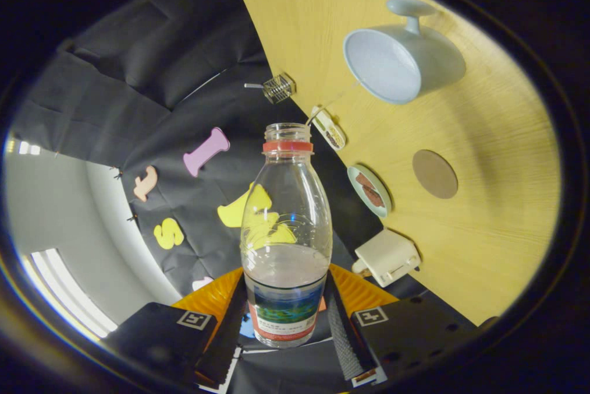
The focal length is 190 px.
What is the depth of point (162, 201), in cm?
103.0
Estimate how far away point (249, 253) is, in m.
0.106
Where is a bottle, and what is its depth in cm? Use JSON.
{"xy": [285, 225], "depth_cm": 10.0}
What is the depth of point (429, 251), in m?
0.346
